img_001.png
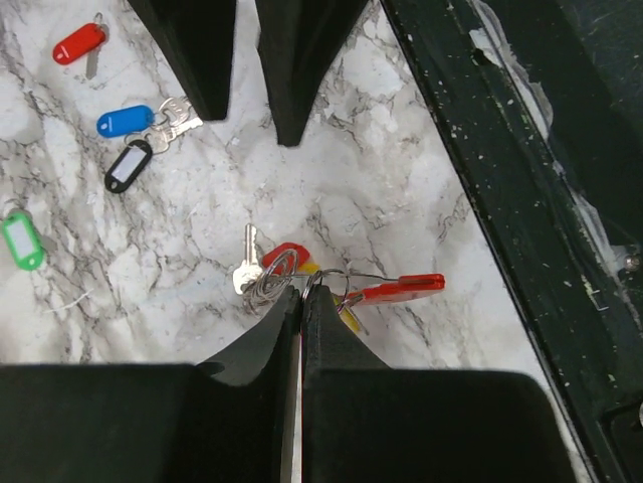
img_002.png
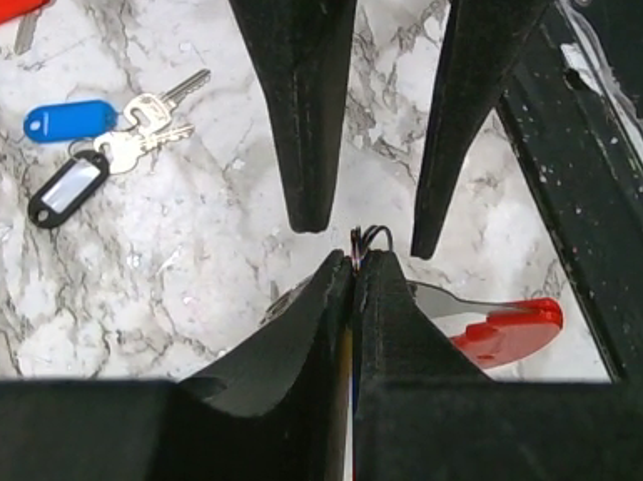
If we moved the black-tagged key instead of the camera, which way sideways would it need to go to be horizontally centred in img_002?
Right.
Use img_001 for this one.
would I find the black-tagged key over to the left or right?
Left.
